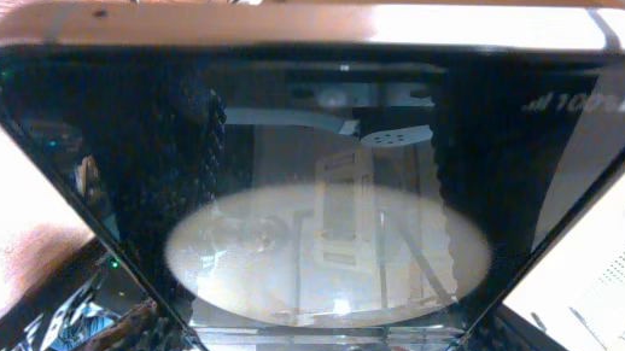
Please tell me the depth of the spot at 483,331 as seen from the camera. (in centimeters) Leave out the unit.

8.6

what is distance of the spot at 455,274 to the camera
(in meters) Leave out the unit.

0.073

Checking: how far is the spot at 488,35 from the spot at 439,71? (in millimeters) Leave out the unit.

7

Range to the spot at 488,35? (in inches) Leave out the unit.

1.7

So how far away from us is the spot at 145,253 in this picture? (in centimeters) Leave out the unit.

7.0

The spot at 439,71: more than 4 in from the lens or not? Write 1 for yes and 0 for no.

0

